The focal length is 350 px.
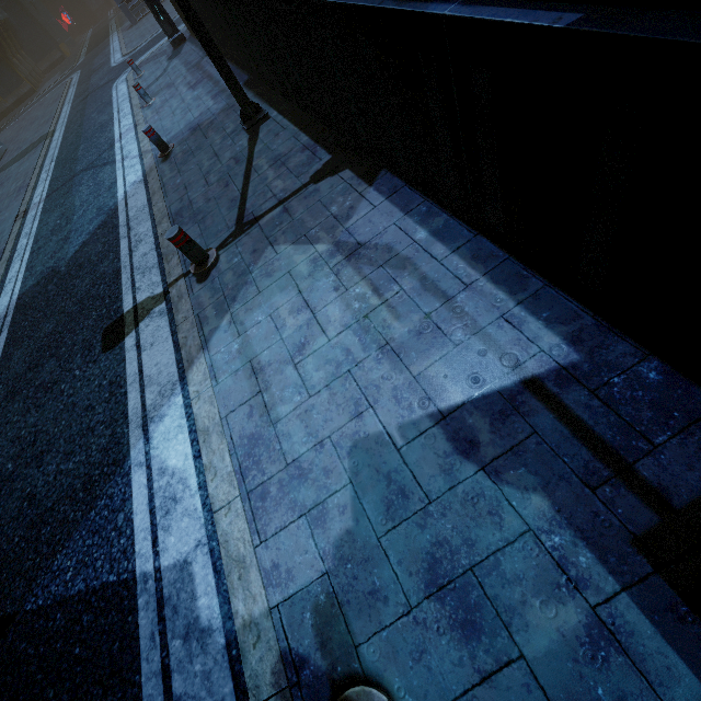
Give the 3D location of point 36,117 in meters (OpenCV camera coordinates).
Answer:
(-19.19, -14.24, 21.44)

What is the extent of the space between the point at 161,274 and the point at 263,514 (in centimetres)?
424

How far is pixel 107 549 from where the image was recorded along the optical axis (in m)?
3.19

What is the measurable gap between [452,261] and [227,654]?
11.4 ft

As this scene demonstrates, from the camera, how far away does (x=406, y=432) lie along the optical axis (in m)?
2.60

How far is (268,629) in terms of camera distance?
7.56ft

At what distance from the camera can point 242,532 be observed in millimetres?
2709

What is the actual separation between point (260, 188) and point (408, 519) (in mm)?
5047

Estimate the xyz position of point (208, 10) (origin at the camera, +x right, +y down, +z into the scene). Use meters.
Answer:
(-3.19, -7.65, 7.88)

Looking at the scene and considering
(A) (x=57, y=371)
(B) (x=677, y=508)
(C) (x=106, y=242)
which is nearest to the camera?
(B) (x=677, y=508)

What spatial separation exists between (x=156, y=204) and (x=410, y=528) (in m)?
7.26

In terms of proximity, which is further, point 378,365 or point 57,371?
point 57,371

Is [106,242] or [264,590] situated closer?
[264,590]

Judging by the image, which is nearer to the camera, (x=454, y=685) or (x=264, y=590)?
(x=454, y=685)

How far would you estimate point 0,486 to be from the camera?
4.33 m

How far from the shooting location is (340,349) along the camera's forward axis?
127 inches

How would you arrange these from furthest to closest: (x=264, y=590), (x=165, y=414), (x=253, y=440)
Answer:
(x=165, y=414)
(x=253, y=440)
(x=264, y=590)

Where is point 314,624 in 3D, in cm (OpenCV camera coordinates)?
(-23, 174, 223)

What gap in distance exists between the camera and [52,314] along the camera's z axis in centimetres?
623

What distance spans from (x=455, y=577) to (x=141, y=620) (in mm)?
2448

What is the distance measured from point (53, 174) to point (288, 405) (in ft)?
47.3

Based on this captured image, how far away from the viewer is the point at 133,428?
12.6ft

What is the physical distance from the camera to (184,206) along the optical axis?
620cm
